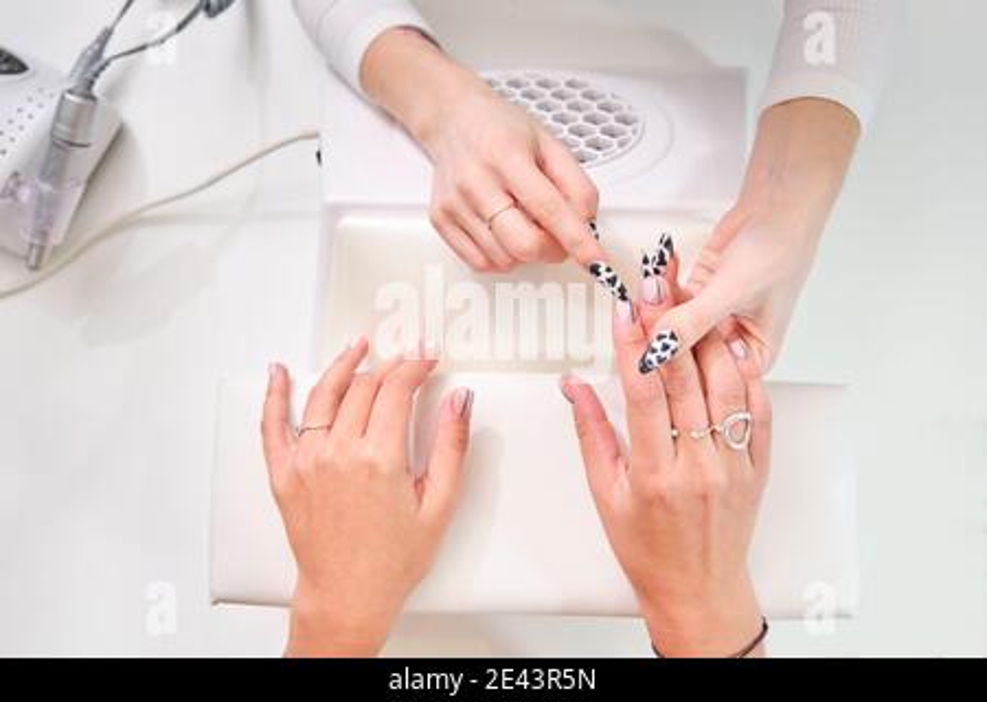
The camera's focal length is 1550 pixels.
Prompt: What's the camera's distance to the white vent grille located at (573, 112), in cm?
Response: 77.8 cm

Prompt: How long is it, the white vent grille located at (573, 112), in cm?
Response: 8.3 cm

